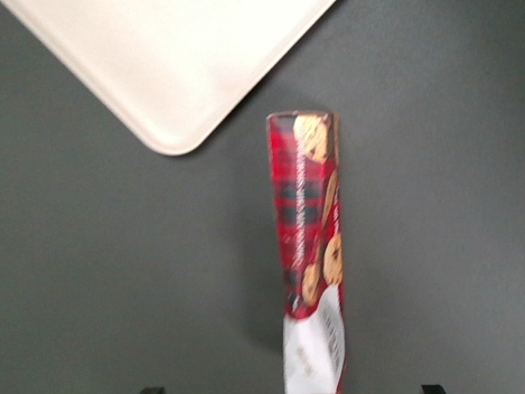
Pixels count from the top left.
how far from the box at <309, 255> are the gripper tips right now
6.1 in
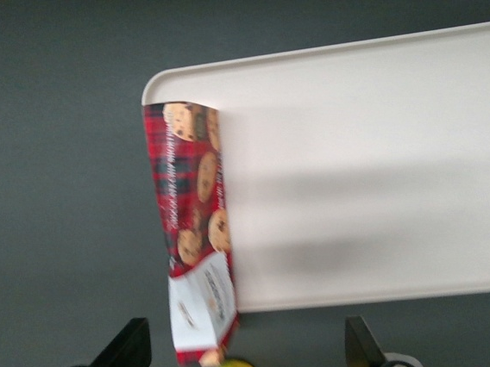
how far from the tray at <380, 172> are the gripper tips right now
9.4 in
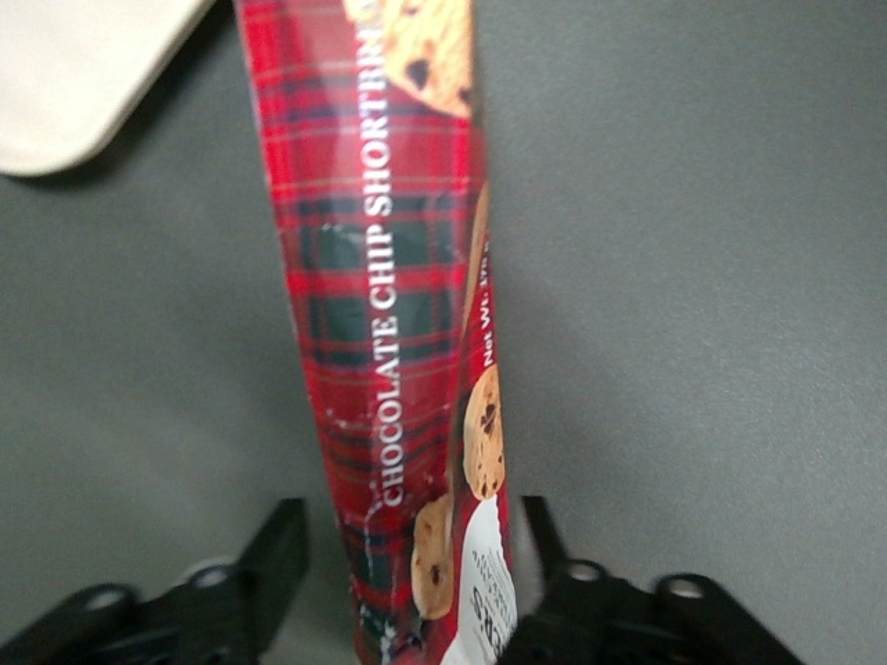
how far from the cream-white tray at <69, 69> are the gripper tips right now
6.8 in
